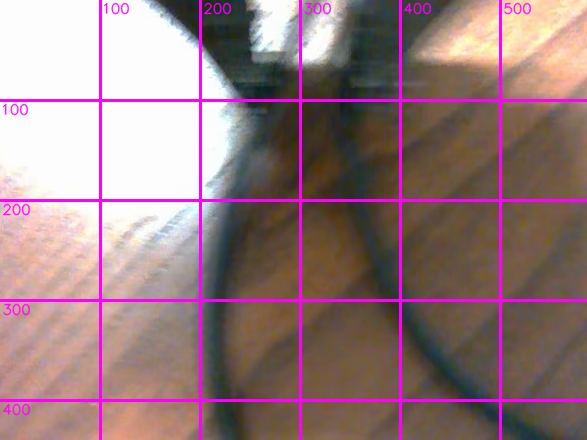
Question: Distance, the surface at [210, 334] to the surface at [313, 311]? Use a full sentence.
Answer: In the real scene, the surface at [210, 334] and the surface at [313, 311] are separated by 2.2 cm, point to point.

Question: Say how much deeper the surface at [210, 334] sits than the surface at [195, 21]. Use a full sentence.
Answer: Taking the surface at [195, 21] as the reference, the surface at [210, 334] is farther away by 2.2 cm.

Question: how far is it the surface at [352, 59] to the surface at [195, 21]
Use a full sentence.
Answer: A string stretched from the surface at [352, 59] to the surface at [195, 21] would measure 4.6 cm.

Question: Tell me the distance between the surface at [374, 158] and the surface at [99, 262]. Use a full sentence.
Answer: Going straight from the surface at [374, 158] to the surface at [99, 262] covers 6.6 cm.

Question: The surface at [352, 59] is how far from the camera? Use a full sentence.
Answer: The surface at [352, 59] lies at roughly 9.6 cm from the camera.

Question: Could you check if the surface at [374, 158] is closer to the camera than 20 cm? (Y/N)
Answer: Y

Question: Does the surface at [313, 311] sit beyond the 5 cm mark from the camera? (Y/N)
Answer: Y

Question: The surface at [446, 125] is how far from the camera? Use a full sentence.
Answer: The range from the camera to the surface at [446, 125] is 9.5 cm.

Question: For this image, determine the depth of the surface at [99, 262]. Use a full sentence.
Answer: The surface at [99, 262] has a depth from the camera of 8.9 cm.

